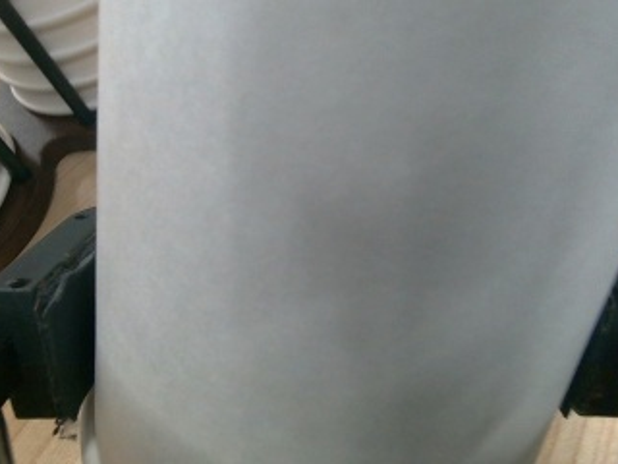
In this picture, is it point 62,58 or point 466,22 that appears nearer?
point 466,22

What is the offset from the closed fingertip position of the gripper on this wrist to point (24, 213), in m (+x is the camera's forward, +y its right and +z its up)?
(0.053, -0.112, 0.003)

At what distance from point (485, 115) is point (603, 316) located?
0.04m

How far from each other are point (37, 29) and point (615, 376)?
19.5cm

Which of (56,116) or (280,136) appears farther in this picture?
(56,116)

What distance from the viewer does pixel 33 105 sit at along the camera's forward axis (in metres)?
0.18

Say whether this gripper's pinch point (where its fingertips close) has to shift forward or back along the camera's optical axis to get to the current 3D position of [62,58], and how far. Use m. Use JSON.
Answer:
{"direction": "forward", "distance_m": 0.052}

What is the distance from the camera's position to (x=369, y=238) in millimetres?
46

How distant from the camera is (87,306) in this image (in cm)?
7.1

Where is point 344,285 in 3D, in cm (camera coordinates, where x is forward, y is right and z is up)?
(4.8, 0.4, -0.6)

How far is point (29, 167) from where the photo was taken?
0.564 feet

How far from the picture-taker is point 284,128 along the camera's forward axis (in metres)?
0.04

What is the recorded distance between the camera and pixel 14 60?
15.9cm

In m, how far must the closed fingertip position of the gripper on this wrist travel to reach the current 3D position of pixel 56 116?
0.14

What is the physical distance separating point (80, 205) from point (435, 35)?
0.17 m

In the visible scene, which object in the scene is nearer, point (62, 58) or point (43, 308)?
point (43, 308)

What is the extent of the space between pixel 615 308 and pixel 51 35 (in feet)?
0.62

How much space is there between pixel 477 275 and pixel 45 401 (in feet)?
0.23

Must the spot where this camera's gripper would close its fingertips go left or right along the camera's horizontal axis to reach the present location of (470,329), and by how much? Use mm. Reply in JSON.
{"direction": "right", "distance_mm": 23}

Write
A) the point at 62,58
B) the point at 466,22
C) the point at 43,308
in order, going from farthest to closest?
the point at 62,58
the point at 43,308
the point at 466,22

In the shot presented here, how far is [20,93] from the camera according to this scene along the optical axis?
18.0 cm

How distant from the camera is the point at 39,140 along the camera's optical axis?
0.18 meters

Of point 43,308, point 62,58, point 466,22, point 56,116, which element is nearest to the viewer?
point 466,22

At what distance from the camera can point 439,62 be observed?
4.1cm

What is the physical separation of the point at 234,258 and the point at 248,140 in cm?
1.3

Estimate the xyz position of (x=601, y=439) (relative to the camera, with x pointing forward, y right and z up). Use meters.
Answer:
(0.123, 0.081, -0.058)

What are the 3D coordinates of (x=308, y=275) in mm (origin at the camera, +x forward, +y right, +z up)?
(48, 0, -5)
